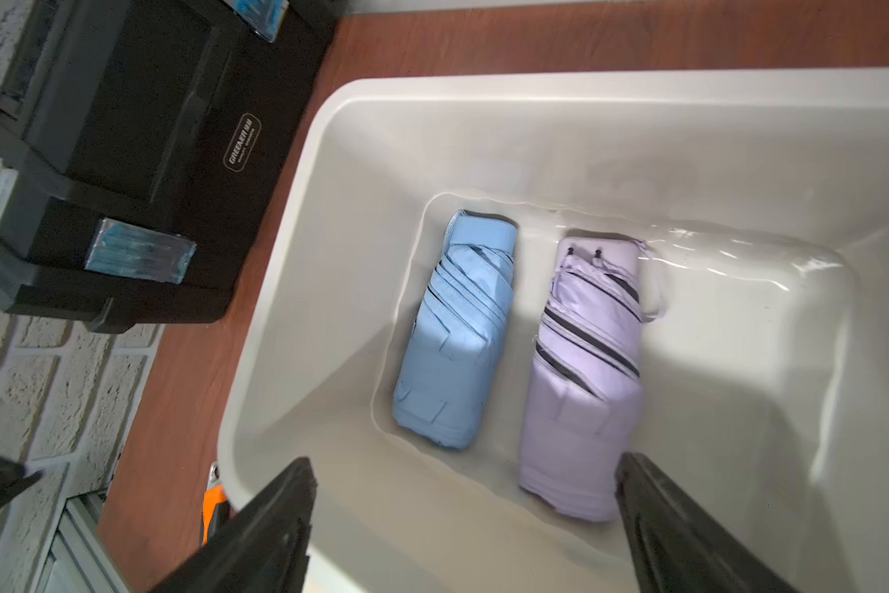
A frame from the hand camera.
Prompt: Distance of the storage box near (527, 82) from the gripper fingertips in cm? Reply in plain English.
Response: The gap from the gripper tips to the storage box near (527, 82) is around 14.2 centimetres.

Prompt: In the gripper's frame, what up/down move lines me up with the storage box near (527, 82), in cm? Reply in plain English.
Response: The TCP, moving up or down in the tool frame to center on the storage box near (527, 82), needs to go 9.4 centimetres up.

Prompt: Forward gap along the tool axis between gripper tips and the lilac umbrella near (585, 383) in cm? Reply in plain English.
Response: The approach depth from the fingertips to the lilac umbrella near (585, 383) is about 9.7 centimetres.

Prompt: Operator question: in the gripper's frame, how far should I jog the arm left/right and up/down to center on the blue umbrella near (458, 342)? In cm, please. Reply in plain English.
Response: The sideways and vertical offset from the gripper's axis to the blue umbrella near (458, 342) is 1.0 centimetres to the left and 5.8 centimetres down.

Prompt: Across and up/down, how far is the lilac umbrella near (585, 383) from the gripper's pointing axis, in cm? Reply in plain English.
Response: To line the gripper up with the lilac umbrella near (585, 383) in its own frame, it should move 6.8 centimetres to the right and 5.5 centimetres down.

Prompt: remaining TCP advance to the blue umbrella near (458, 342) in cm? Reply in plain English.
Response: The approach-axis offset between the TCP and the blue umbrella near (458, 342) is 14.0 centimetres.

